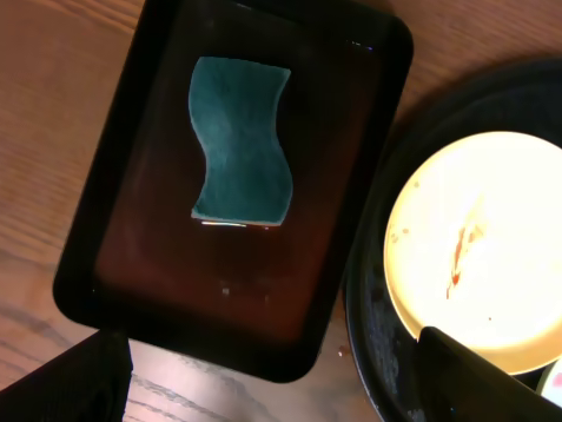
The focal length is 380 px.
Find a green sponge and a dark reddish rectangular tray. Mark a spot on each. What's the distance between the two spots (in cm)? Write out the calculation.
Green sponge: at (237, 139), depth ≈ 27.2 cm
Dark reddish rectangular tray: at (129, 186), depth ≈ 29.4 cm
Difference across the image ≈ 9.1 cm
Depth difference = 29.4 - 27.2 = 2.2 cm
Total distance = √(difference across the image² + depth difference²) = √(9.1² + 2.2²) = 9.4 cm
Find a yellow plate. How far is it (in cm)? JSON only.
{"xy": [500, 245], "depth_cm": 31.0}
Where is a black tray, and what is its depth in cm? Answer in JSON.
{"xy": [376, 315], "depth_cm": 30.3}
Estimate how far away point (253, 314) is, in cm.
29.9
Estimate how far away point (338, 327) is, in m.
0.306
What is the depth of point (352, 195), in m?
0.304
